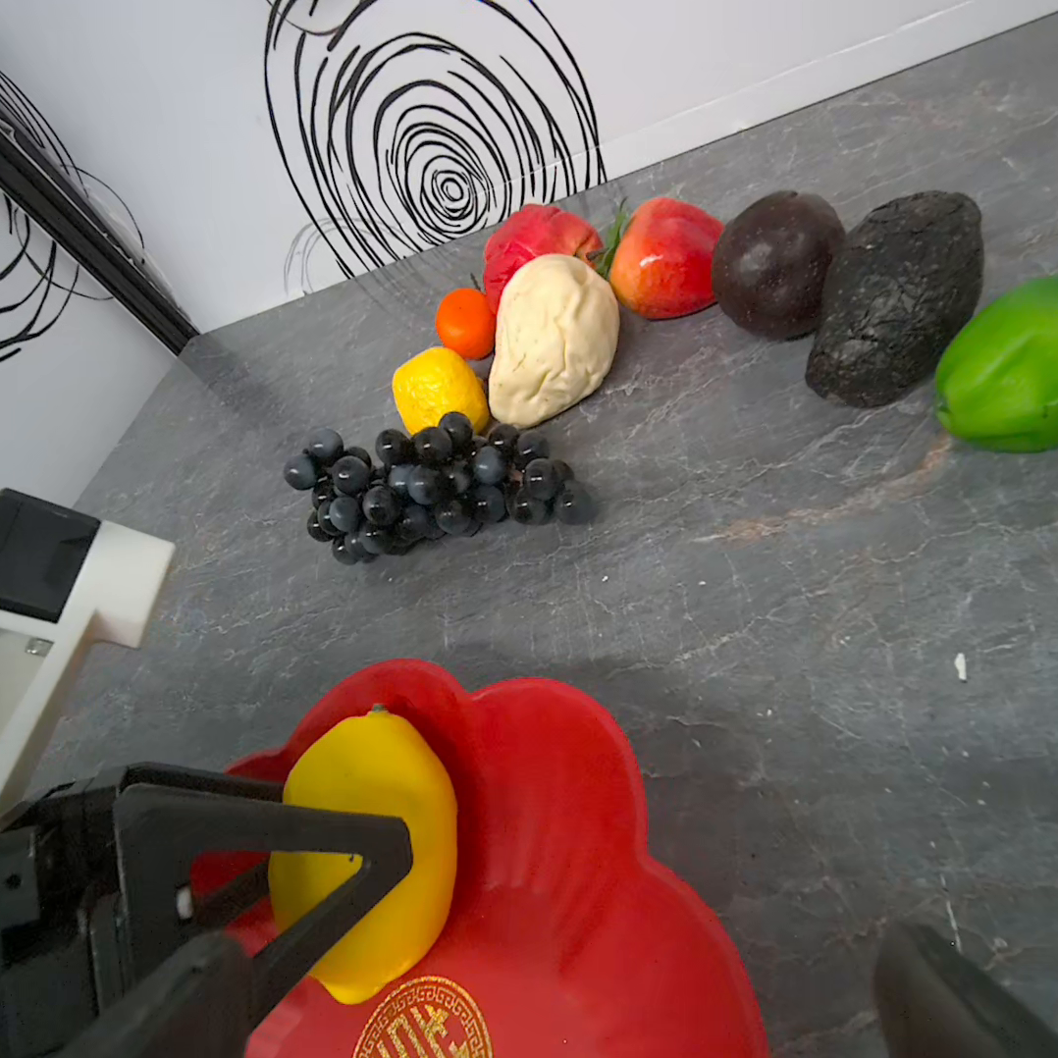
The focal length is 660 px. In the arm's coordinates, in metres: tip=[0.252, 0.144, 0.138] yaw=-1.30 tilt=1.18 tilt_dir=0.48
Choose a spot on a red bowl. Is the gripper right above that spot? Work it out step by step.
Red bowl: at (565, 1044)
Spot straight below the gripper: (726, 1033)
Error right in the image: about -0.064 m
Error up in the image: about 0.003 m
Image right, in the arm's axes = (cos(yaw), sin(yaw)) = (cos(-1.30), sin(-1.30)) = (0.267, -0.964)
Image up, in the arm's axes = (-sin(yaw), cos(yaw)) = (0.964, 0.267)
Move = error right * image right + error up * image up = -0.064 * (0.267, -0.964) + 0.003 * (0.964, 0.267) = (-0.014, 0.062) m
Target = tip + move = (0.252, 0.144) + (-0.014, 0.062) = (0.238, 0.206) m
Length of the move = sqrt((-0.014)^2 + 0.062^2) = 0.064 m
Lined up (within 0.02 m)? 0.064 >= 0.02, so no
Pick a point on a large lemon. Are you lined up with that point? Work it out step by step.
Large lemon: at (369, 767)
Spot straight below the gripper: (726, 1033)
Error right in the image: about -0.108 m
Error up in the image: about 0.074 m
Image right, in the arm's axes = (cos(yaw), sin(yaw)) = (cos(-1.30), sin(-1.30)) = (0.267, -0.964)
Image up, in the arm's axes = (-sin(yaw), cos(yaw)) = (0.964, 0.267)
Move = error right * image right + error up * image up = -0.108 * (0.267, -0.964) + 0.074 * (0.964, 0.267) = (0.042, 0.124) m
Target = tip + move = (0.252, 0.144) + (0.042, 0.124) = (0.294, 0.268) m
Length of the move = sqrt(0.042^2 + 0.124^2) = 0.131 m
Lined up (within 0.02 m)? 0.131 >= 0.02, so no
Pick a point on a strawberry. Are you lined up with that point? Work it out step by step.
Strawberry: at (539, 231)
Spot straight below the gripper: (726, 1033)
Error right in the image: about -0.049 m
Error up in the image: about 0.363 m
Image right, in the arm's axes = (cos(yaw), sin(yaw)) = (cos(-1.30), sin(-1.30)) = (0.267, -0.964)
Image up, in the arm's axes = (-sin(yaw), cos(yaw)) = (0.964, 0.267)
Move = error right * image right + error up * image up = -0.049 * (0.267, -0.964) + 0.363 * (0.964, 0.267) = (0.337, 0.144) m
Target = tip + move = (0.252, 0.144) + (0.337, 0.144) = (0.589, 0.288) m
Length of the move = sqrt(0.337^2 + 0.144^2) = 0.366 m
Lined up (within 0.02 m)? 0.366 >= 0.02, so no
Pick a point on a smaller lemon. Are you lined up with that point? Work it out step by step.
Smaller lemon: at (435, 382)
Spot straight below the gripper: (726, 1033)
Error right in the image: about -0.124 m
Error up in the image: about 0.298 m
Image right, in the arm's axes = (cos(yaw), sin(yaw)) = (cos(-1.30), sin(-1.30)) = (0.267, -0.964)
Image up, in the arm's axes = (-sin(yaw), cos(yaw)) = (0.964, 0.267)
Move = error right * image right + error up * image up = -0.124 * (0.267, -0.964) + 0.298 * (0.964, 0.267) = (0.254, 0.199) m
Target = tip + move = (0.252, 0.144) + (0.254, 0.199) = (0.506, 0.343) m
Length of the move = sqrt(0.254^2 + 0.199^2) = 0.323 m
Lined up (within 0.02 m)? 0.323 >= 0.02, so no
